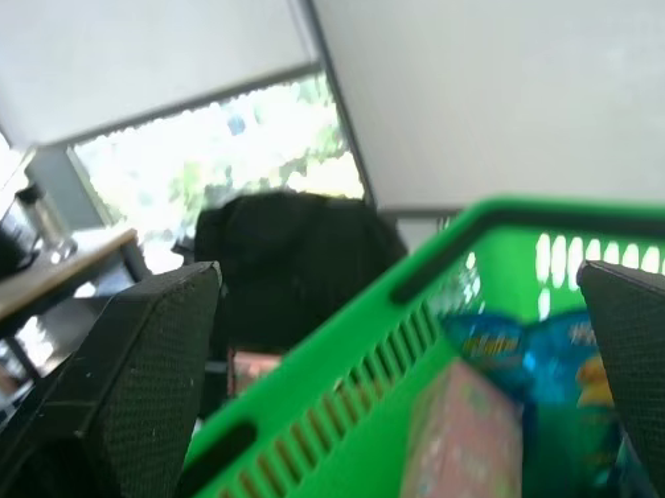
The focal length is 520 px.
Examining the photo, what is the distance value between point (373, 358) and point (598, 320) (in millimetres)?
255

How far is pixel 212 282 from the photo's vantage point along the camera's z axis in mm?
100

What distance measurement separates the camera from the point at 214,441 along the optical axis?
0.28 meters

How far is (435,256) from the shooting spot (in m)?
0.38

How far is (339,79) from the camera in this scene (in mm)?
1038

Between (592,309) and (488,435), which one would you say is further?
(488,435)

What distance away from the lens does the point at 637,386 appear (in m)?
0.08

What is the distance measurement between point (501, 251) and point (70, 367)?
37.4 cm

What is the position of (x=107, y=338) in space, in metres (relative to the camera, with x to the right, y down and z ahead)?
(-0.031, 0.012, 0.072)

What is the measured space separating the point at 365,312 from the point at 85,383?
0.28 meters

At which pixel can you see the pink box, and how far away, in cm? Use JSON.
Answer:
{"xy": [455, 478], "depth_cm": 27.2}

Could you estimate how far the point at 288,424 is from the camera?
30.4 cm

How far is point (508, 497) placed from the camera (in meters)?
0.28

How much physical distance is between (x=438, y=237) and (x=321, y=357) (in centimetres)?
13.4

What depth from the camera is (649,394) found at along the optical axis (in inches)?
3.09

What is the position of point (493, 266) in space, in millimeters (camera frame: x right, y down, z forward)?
(126, 14, 402)

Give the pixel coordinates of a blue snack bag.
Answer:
[551,358]

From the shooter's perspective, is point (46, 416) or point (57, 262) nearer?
point (46, 416)
